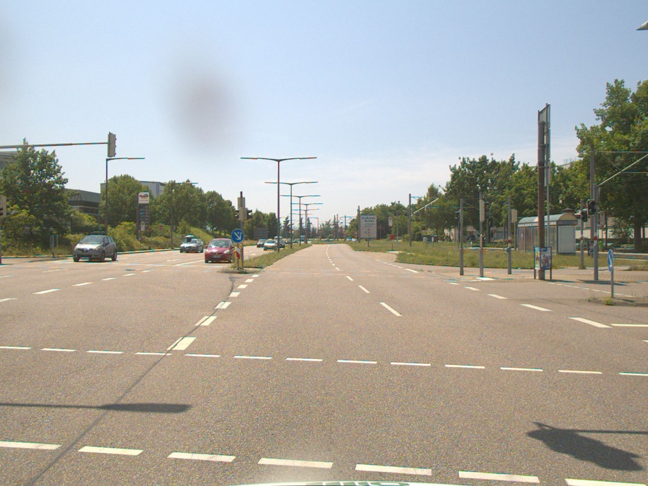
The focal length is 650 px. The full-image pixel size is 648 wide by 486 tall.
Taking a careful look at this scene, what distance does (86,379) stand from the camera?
7.16 m

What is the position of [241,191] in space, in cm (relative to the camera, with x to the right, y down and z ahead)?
(-413, -245, 3288)

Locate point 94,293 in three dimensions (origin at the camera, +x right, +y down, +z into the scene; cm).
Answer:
(-645, 134, 1841)

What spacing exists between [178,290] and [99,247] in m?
22.4

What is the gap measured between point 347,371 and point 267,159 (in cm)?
5677

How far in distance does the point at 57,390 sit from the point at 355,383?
3062 mm

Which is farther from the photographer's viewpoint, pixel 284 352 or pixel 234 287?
pixel 234 287

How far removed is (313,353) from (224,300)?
8.05 m

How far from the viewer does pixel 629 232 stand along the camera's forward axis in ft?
249

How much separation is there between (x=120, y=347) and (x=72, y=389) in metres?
2.63

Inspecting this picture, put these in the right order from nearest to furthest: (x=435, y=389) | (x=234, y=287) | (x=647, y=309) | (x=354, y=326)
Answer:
(x=435, y=389) → (x=354, y=326) → (x=647, y=309) → (x=234, y=287)

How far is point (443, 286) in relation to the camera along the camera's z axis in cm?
2206

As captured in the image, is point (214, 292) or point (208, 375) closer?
point (208, 375)

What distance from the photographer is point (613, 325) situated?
1225 cm

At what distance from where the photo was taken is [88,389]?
6.76 m

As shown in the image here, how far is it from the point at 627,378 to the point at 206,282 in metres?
17.5

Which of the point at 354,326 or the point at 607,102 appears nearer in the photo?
the point at 354,326

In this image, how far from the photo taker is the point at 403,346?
9.52m

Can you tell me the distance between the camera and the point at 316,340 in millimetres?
10120

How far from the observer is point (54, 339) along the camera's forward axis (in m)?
9.93

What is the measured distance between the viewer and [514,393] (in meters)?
6.68

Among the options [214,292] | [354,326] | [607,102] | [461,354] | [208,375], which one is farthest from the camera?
[607,102]

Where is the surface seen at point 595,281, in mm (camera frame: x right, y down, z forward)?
(10253, 1385, 24705)
